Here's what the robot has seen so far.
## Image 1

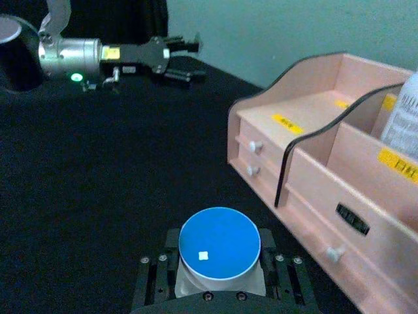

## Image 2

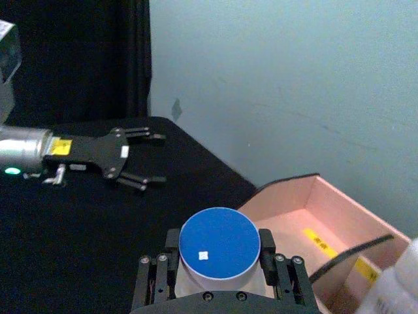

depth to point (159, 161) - 0.60 meters
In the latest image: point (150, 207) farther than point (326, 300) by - 0.20 meters
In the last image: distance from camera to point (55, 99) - 0.82 meters
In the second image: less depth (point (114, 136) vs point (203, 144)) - Point (114, 136)
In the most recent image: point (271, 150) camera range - 0.50 meters
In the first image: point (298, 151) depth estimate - 0.25 meters
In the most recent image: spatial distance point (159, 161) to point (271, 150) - 0.25 meters
